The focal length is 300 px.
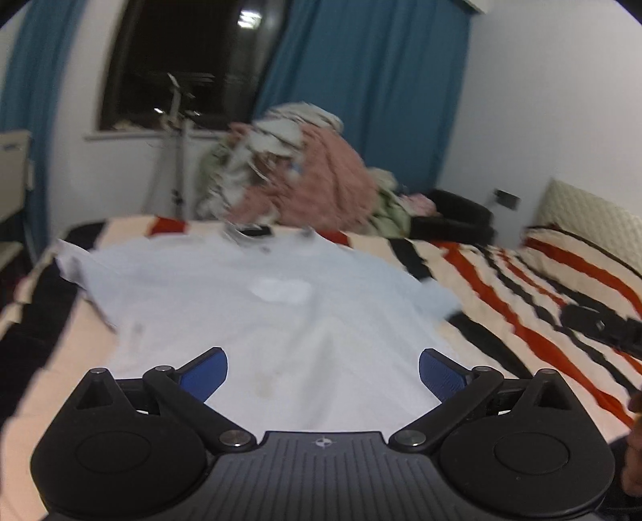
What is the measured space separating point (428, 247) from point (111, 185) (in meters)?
1.62

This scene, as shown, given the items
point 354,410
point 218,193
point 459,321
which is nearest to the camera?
point 354,410

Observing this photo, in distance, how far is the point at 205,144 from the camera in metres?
1.44

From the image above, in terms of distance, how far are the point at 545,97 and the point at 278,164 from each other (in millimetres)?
1641

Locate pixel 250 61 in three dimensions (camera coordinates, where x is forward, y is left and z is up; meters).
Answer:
(1.413, 0.427, 1.316)

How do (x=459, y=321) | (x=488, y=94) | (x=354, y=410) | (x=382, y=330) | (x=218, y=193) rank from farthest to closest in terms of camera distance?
(x=488, y=94) > (x=218, y=193) > (x=459, y=321) > (x=382, y=330) > (x=354, y=410)

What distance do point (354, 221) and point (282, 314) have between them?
3.290 feet

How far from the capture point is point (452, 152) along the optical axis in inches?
77.69

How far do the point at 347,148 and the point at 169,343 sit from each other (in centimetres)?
127.3

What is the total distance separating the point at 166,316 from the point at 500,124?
2.12 m

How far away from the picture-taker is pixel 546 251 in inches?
43.34

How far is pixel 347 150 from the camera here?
132.6cm

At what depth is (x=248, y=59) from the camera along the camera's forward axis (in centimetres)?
140.6

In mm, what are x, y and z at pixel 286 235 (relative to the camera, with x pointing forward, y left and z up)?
(676, 80, 104)

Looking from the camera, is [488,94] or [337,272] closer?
[337,272]

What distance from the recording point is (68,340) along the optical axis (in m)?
0.27

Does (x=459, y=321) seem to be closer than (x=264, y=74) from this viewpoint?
Yes

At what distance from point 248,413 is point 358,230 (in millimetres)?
1209

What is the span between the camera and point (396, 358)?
0.40m

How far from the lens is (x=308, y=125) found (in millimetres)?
1250

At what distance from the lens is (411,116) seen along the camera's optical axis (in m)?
1.77

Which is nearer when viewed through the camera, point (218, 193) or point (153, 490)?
point (153, 490)

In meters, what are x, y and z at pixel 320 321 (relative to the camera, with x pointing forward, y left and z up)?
(0.432, 0.002, -0.057)
